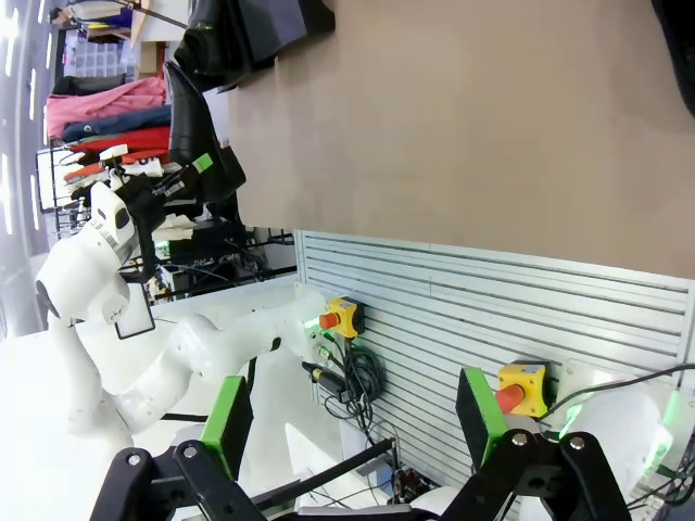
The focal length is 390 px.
(1) Which is closer to the camera if you compare the slatted panel located at [434, 287] and the spot at pixel [100, 275]?
Solution: The spot at pixel [100, 275]
(2) From the camera's viewpoint, is the spot at pixel [424, 70] closer in than the spot at pixel [223, 361]?
Solution: Yes
(3) In terms of depth, which comes first from the camera: the spot at pixel [598, 293] or the spot at pixel [81, 92]?
Solution: The spot at pixel [598, 293]
(4) Between the slatted panel located at [434, 287] and the spot at pixel [582, 167], what's the distance?
Solution: About 430 millimetres
(5) Depth estimate for the spot at pixel [582, 167], please.
Solution: About 353 millimetres
